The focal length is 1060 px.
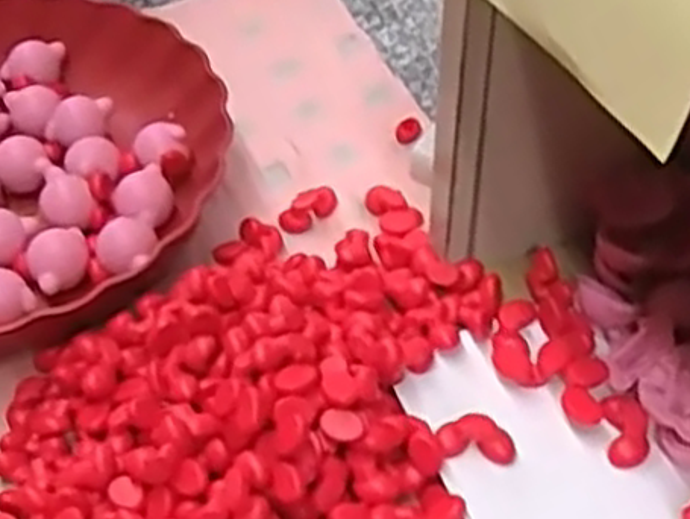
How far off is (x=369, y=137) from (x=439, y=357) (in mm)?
162

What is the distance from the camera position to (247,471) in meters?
0.385

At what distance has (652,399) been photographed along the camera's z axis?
0.423 m

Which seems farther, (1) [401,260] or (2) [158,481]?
(1) [401,260]

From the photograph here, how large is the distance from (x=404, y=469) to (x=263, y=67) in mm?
295

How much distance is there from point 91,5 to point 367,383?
1.000ft

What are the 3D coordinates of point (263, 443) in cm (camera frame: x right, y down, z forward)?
(-3.1, 6.9, 39.2)

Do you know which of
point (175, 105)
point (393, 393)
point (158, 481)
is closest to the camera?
point (158, 481)

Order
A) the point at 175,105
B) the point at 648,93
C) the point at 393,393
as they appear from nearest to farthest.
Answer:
the point at 648,93
the point at 393,393
the point at 175,105

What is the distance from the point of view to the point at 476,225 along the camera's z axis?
471mm

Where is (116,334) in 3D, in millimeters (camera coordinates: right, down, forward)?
(-99, 32, 450)

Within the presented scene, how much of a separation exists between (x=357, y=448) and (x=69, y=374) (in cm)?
13.0

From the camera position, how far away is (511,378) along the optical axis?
44.8 cm

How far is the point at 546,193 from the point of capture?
18.38 inches

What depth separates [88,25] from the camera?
1.975 ft

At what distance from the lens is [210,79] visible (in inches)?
21.49

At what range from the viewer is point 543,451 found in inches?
17.14

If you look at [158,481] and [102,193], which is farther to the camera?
[102,193]

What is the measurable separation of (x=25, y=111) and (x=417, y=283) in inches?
9.67

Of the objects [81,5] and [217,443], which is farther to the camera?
[81,5]

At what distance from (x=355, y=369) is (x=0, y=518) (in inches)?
6.11

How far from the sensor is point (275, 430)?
0.394 metres

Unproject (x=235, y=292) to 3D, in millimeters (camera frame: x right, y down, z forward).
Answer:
(-48, 14, 456)
